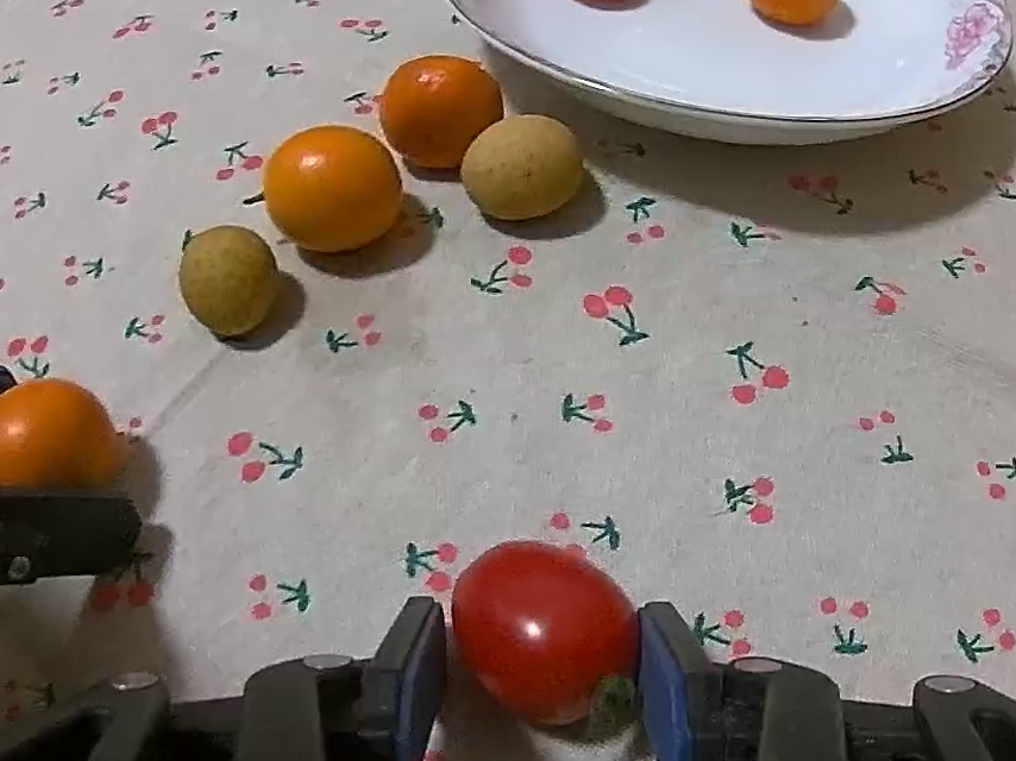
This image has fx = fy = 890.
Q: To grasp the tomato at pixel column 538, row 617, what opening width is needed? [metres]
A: 0.026 m
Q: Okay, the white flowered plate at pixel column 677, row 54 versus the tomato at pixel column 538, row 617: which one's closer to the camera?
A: the tomato
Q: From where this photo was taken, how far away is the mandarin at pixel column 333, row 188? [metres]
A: 0.208 m
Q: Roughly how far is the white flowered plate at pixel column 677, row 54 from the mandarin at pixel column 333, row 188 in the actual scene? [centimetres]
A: 12.5 cm
